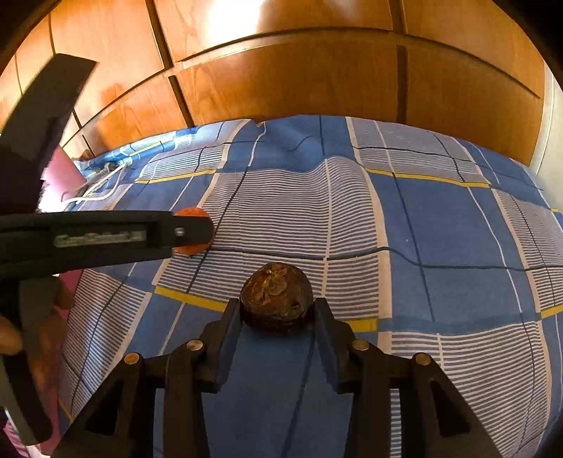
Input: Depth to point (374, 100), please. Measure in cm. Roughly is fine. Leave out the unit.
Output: 26
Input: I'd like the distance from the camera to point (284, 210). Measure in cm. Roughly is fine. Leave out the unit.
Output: 18
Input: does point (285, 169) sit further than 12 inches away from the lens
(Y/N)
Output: N
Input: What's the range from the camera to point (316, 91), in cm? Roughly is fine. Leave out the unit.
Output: 28
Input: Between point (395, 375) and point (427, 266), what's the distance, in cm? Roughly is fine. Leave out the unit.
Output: 9
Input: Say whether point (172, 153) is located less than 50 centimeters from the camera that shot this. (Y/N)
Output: Y
